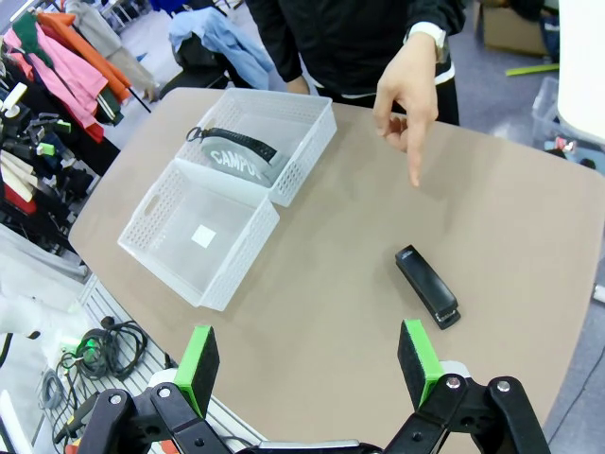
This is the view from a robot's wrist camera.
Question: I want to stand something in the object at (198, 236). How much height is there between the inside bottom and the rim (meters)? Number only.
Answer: 0.07

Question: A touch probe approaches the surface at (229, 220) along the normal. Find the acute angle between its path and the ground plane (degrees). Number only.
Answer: 89

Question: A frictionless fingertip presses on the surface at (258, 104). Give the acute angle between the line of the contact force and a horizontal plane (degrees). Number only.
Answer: 11

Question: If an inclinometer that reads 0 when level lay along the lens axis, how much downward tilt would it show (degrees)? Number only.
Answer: 54

